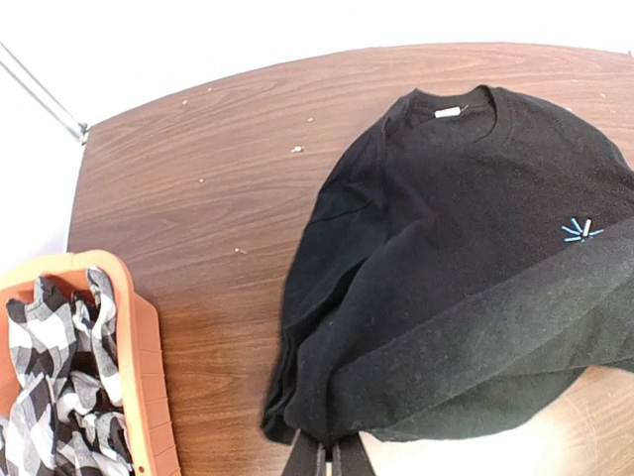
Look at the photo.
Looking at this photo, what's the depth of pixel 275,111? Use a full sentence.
Seen from the camera, pixel 275,111 lies at a depth of 419 mm.
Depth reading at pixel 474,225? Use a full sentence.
Seen from the camera, pixel 474,225 lies at a depth of 316 mm.
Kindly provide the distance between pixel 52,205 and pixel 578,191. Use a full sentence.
A string stretched from pixel 52,205 to pixel 578,191 would measure 748 mm.
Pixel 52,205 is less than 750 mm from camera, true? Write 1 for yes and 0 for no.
1
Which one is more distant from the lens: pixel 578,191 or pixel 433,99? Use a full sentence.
Of pixel 578,191 and pixel 433,99, the more remote from the camera is pixel 433,99.
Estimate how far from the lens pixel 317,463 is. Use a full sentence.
From where the picture was taken, pixel 317,463 is about 67 mm away.
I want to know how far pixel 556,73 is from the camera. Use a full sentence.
The range from the camera to pixel 556,73 is 409 mm.
